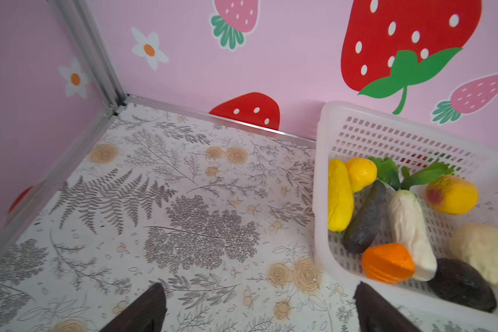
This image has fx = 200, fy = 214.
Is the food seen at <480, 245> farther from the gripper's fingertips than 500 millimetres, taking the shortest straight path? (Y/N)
N
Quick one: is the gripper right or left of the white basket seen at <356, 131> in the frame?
left
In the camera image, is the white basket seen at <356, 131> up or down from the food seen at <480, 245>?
up
